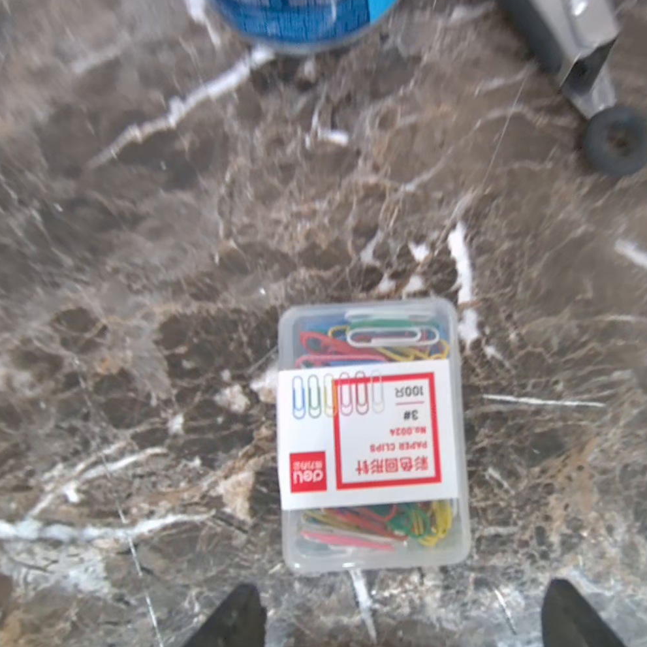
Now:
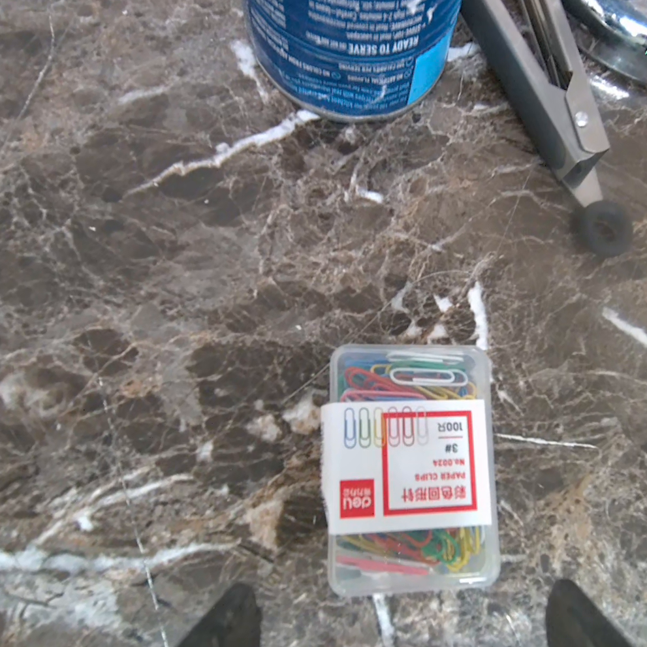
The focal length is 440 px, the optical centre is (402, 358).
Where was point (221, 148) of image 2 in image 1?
[175, 106]
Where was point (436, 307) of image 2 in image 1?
[411, 257]
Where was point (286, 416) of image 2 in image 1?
[253, 386]
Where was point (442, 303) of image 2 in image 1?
[419, 251]
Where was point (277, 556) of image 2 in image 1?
[251, 527]
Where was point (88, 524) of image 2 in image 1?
[75, 496]
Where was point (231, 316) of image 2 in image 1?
[194, 285]
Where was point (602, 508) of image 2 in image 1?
[612, 474]
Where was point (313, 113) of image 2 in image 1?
[268, 51]
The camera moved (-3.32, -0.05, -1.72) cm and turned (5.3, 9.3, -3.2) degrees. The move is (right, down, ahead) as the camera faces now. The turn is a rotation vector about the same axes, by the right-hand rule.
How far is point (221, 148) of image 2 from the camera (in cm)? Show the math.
Match in image 1: (175, 106)
Lens distortion: small, but non-square pixels can throw off triangulation
Depth by eye ≈ 16.7 cm
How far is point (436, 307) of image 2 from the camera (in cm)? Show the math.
Match in image 1: (411, 257)
Lens distortion: small, but non-square pixels can throw off triangulation
Depth by eye ≈ 16.9 cm
